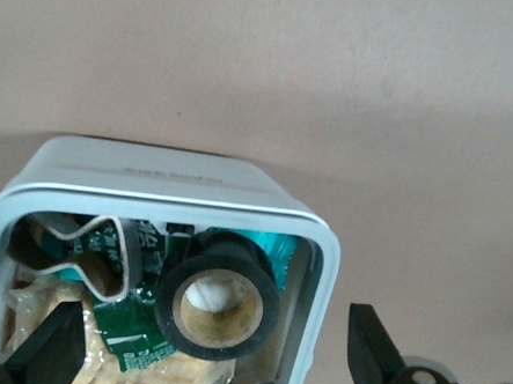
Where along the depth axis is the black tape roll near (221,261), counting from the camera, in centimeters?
Approximately 18.1 cm

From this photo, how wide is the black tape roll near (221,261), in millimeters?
Approximately 50 mm

